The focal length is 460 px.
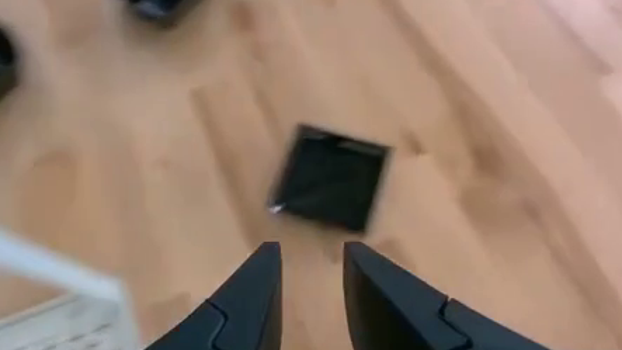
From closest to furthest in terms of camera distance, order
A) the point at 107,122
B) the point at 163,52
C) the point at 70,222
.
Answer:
the point at 70,222, the point at 107,122, the point at 163,52

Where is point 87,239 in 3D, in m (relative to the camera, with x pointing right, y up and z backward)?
(-0.145, -0.042, -0.285)

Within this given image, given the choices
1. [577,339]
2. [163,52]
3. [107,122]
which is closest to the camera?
[577,339]

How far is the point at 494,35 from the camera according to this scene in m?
0.347

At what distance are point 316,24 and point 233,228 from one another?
0.170 meters

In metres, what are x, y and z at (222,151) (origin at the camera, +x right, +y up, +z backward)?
(-0.061, 0.016, -0.310)

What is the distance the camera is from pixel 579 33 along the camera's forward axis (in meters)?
0.347

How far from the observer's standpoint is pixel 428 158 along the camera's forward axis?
1.011ft

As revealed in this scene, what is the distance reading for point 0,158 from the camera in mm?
308

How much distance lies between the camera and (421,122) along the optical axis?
31.8cm

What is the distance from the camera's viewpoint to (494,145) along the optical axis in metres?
0.312

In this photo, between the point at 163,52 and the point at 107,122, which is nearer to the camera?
the point at 107,122

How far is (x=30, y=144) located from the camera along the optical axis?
0.312m

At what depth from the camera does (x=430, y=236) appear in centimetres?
28.7

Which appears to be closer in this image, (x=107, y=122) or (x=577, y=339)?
(x=577, y=339)

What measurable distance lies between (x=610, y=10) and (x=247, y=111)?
0.278m

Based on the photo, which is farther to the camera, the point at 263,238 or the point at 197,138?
the point at 197,138

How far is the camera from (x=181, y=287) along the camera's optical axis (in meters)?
0.274

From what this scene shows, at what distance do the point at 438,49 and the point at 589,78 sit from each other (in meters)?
0.104

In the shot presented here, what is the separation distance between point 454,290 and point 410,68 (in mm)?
158

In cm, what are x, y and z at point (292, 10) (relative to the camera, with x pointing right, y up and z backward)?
(-1.5, 12.7, -35.8)

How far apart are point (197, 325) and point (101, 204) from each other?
0.260 metres

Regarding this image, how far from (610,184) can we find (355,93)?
17.2 cm
